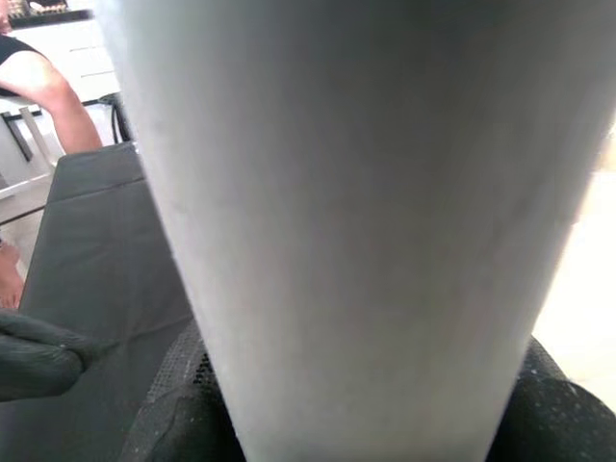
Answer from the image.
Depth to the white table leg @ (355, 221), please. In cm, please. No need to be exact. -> 4
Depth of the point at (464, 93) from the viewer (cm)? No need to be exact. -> 4
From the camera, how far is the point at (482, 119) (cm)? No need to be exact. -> 4
